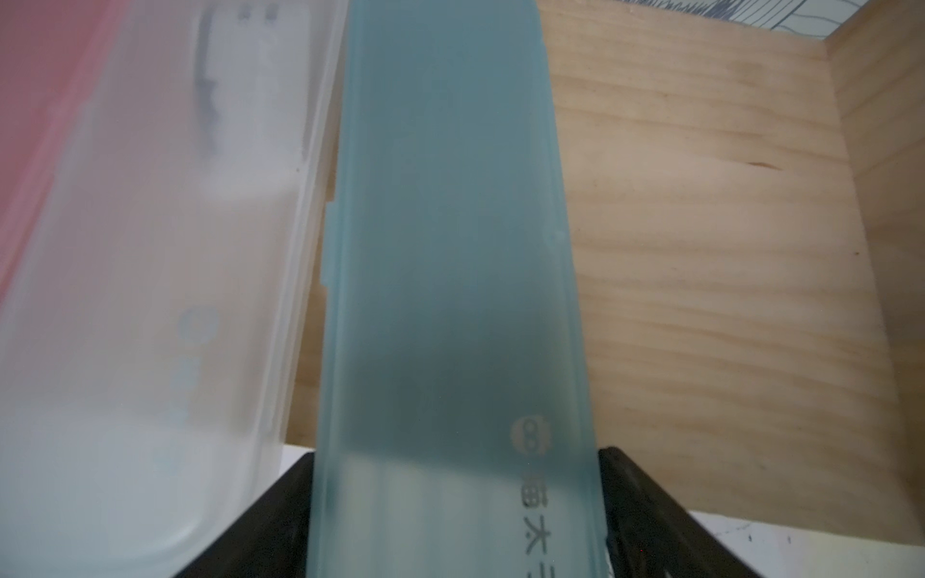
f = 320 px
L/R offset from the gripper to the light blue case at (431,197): 0.01 m to the left.
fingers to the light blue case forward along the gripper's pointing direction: 0.04 m.
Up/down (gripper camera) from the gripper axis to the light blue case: Up.
